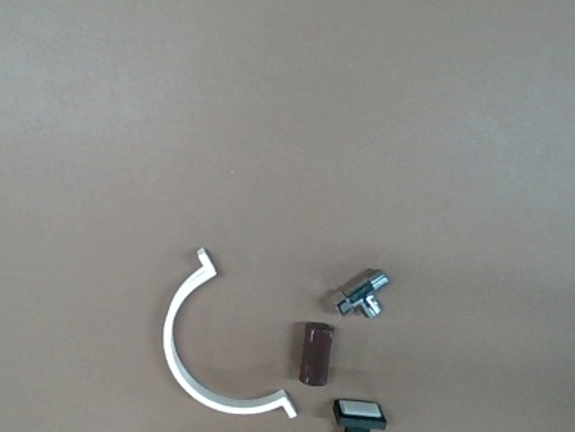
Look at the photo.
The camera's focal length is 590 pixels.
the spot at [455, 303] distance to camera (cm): 63.9
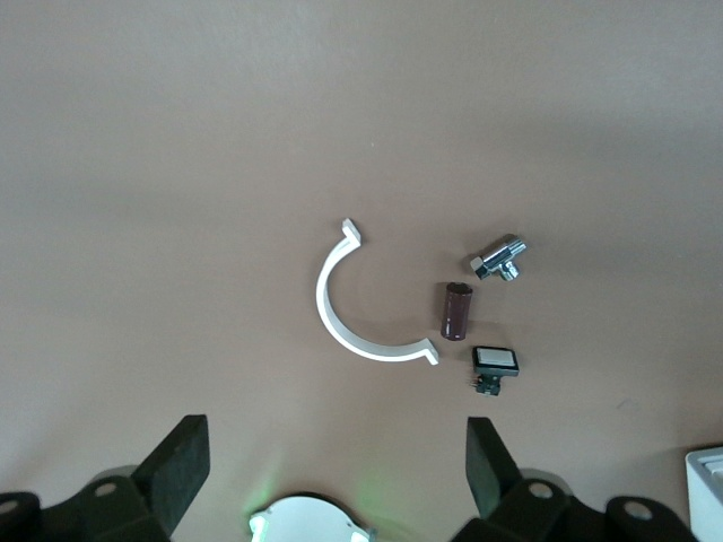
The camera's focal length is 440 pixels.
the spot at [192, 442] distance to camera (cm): 13.7
